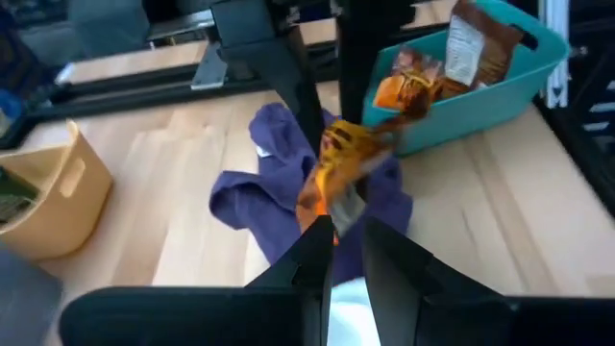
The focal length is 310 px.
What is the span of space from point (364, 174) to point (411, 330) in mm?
85

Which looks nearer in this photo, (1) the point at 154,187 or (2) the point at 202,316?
(2) the point at 202,316

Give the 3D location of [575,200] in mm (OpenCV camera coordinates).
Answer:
(245, 22, 285)

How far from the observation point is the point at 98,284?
31.0cm

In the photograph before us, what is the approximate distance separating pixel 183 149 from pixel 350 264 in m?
0.291

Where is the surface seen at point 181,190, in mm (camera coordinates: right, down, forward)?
(-153, 17, 367)

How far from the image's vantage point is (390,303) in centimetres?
7.5

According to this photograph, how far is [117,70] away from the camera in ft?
1.852

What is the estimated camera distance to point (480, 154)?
1.087 feet

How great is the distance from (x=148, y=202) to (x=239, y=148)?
124mm

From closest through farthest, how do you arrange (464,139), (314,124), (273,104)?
(314,124), (464,139), (273,104)

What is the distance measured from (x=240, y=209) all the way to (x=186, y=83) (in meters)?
0.351

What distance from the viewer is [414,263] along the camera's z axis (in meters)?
0.070

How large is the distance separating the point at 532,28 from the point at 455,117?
0.453 feet

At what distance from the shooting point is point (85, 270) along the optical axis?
322 millimetres

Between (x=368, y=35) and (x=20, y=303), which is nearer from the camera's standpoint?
(x=368, y=35)

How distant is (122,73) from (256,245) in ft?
1.487

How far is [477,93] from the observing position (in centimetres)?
28.4

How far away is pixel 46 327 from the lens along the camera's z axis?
287 mm

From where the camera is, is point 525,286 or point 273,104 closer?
point 525,286

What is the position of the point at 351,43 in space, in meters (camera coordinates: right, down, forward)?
(0.017, -0.056, 0.132)

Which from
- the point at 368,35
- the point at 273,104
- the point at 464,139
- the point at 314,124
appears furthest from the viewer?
the point at 273,104

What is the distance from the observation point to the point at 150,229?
34.1cm
